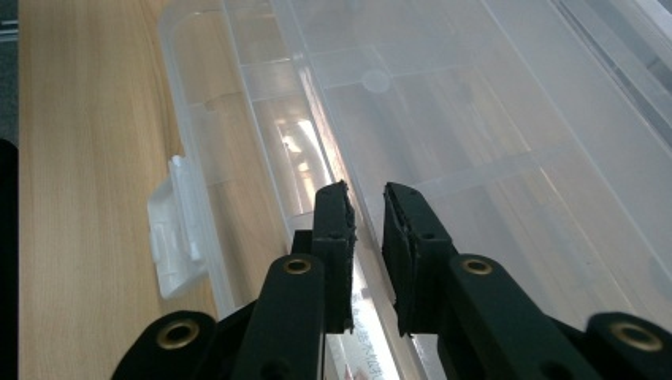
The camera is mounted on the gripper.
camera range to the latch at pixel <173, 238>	8.2 inches
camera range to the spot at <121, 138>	11.6 inches
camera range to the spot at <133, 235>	10.3 inches
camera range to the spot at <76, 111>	11.7 inches
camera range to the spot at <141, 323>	9.3 inches
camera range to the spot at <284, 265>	2.9 inches
